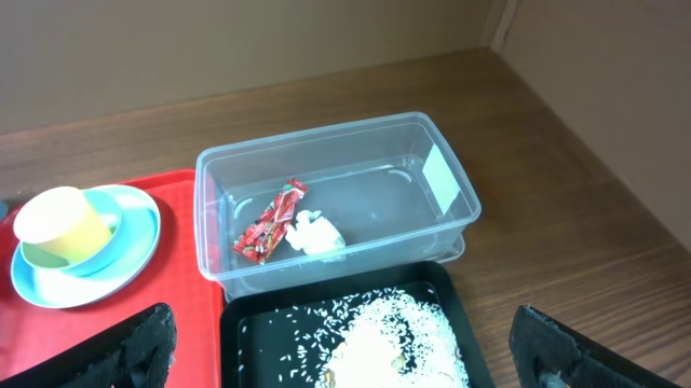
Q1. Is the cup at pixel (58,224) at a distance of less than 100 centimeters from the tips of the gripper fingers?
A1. yes

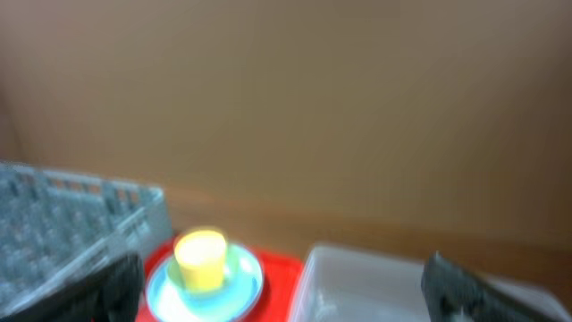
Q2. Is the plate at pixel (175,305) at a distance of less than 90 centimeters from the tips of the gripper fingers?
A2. yes

